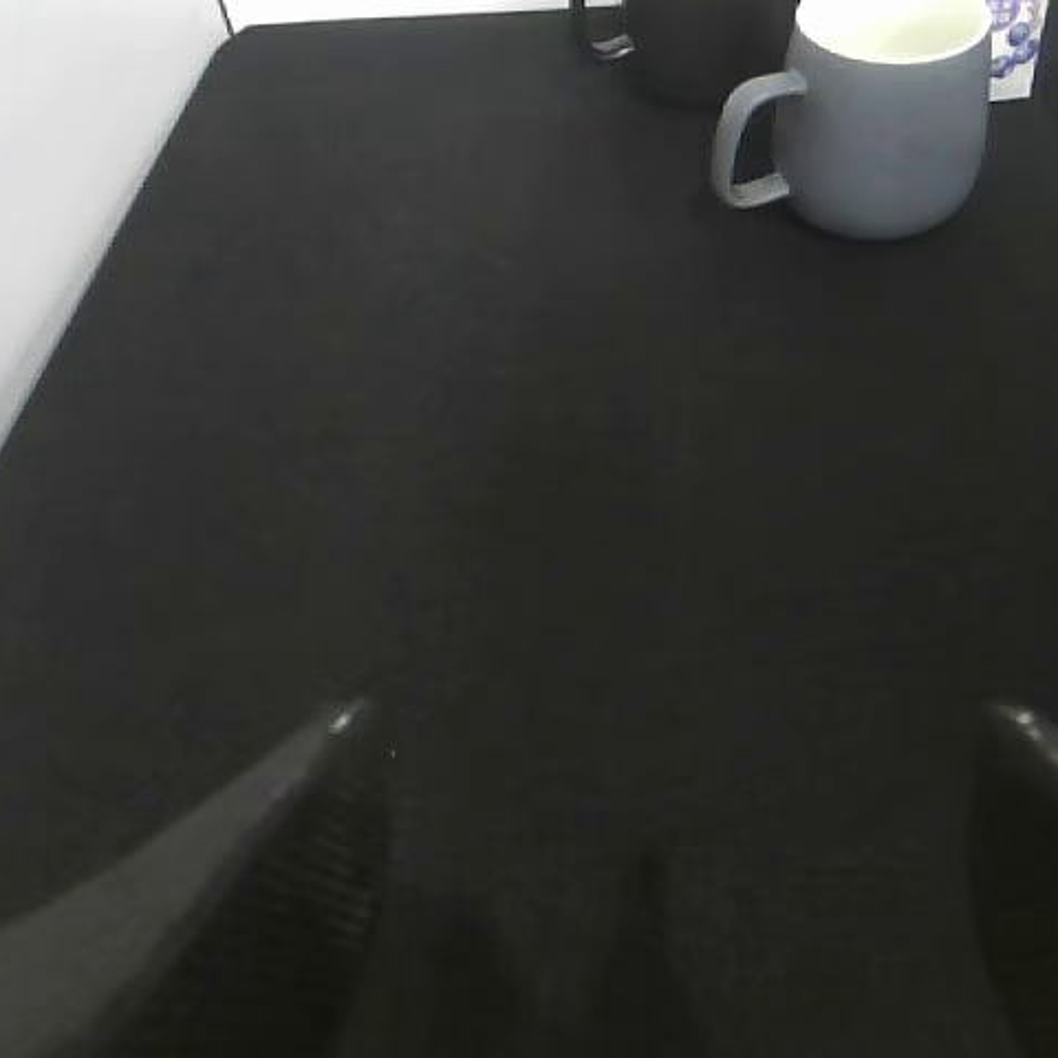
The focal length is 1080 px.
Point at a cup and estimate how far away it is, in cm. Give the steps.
Location: (882, 87)
Edge pixels: (719, 119), (986, 119)
Size in the image = 986 - 719 = 267 px
Actual size ≈ 11.1 cm
Distance from the camera = focal length × actual size / size in the image = 1080 × 11.1 / 267 = 44.9 cm
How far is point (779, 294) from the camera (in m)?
0.449
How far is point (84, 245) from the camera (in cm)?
50.0
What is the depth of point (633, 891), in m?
0.288
